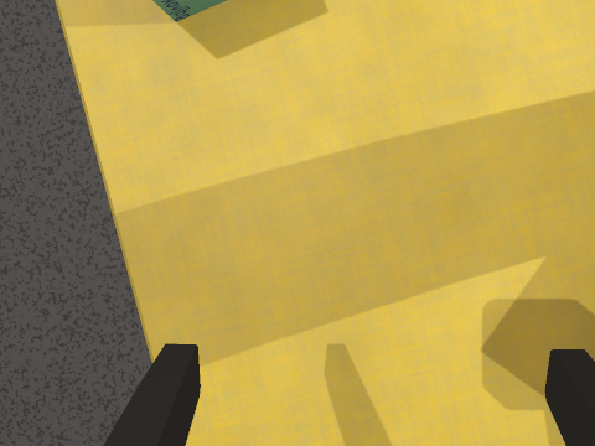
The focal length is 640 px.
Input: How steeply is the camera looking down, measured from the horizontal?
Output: Roughly 84 degrees
